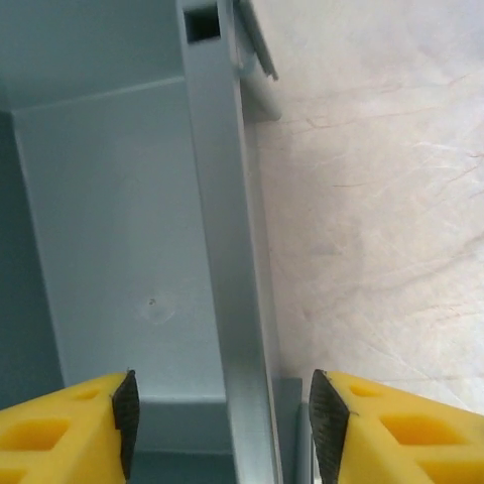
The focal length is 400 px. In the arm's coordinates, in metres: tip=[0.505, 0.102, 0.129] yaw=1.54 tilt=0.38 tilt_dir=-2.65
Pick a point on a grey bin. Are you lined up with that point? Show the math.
Grey bin: pixel (84, 236)
Spot straight below the gripper: (223, 392)
Error right in the image ≈ -0.097 m
Error up in the image ≈ 0.025 m
Image right, in the arm's axes = (cos(yaw), sin(yaw)) = (cos(1.54), sin(1.54)) = (0.031, 1.000)
Image up, in the arm's axes = (-sin(yaw), cos(yaw)) = (-1.000, 0.031)
Move = error right × image right + error up × image up = -0.097 × (0.031, 1.000) + 0.025 × (-1.000, 0.031) = (-0.028, -0.096) m
New position = tip + move = (0.505, 0.102) + (-0.028, -0.096) = (0.477, 0.006) m
Length of the move = √((-0.028)² + (-0.096)²) = 0.100 m
Lined up (within 0.02 m)? 0.100 ≥ 0.02, so no
